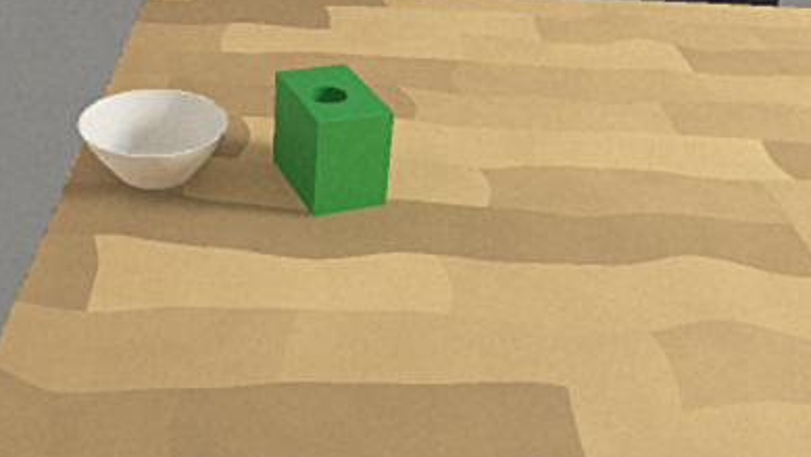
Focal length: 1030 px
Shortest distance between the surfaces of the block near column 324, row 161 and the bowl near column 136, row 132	0.029 m
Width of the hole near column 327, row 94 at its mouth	0.023 m
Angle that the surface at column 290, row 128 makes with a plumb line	0°
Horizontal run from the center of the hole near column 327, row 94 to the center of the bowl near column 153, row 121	0.101 m
